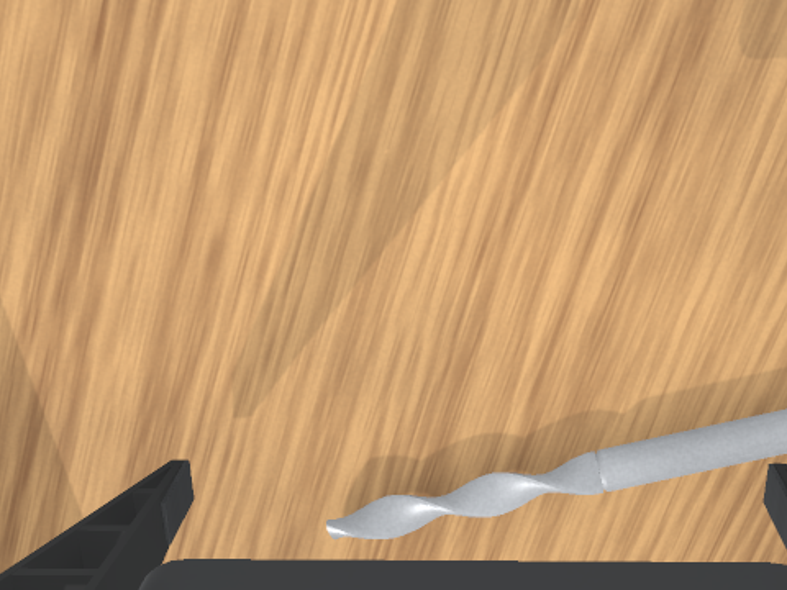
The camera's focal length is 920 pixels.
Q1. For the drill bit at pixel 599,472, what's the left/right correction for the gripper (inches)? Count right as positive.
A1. 1

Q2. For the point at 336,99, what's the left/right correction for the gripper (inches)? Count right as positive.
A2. -1

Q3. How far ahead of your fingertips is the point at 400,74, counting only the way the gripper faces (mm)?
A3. 15

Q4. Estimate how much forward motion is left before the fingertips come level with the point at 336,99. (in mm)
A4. 14

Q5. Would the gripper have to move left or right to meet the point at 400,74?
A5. left

